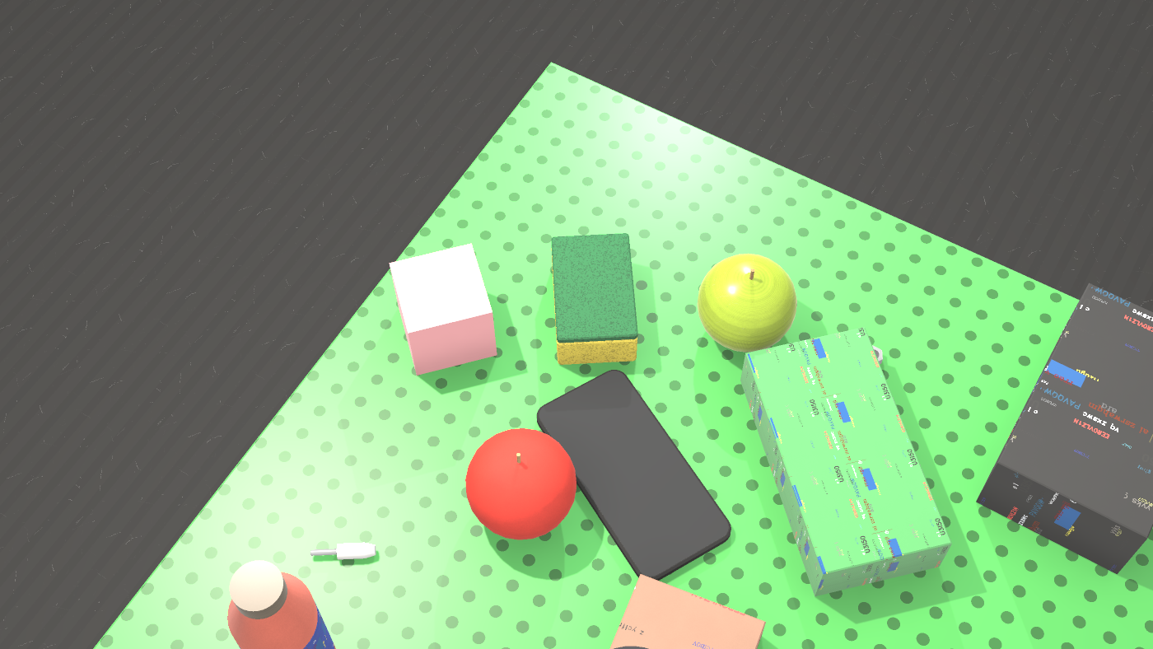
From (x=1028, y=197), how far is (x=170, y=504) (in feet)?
3.83

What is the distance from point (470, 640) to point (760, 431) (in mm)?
244

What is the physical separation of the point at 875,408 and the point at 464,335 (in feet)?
0.94

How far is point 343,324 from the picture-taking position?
185.0 cm

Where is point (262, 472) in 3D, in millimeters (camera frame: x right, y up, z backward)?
(-216, -102, -1005)

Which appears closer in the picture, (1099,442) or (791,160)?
(1099,442)

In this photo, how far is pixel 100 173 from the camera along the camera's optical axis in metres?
1.98

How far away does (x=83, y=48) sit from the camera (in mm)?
2090

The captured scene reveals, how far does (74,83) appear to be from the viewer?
2.06 m

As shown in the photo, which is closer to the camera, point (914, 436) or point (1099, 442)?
point (1099, 442)

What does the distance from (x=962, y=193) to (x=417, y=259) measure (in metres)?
1.12

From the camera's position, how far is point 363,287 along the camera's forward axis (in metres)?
1.88

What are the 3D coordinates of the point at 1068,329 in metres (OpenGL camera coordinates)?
(0.333, -0.004, -0.986)

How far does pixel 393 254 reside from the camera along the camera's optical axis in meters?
1.91

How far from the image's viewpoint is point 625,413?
101.7 cm

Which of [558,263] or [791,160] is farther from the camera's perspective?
[791,160]

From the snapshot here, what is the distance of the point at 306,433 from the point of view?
1020 mm
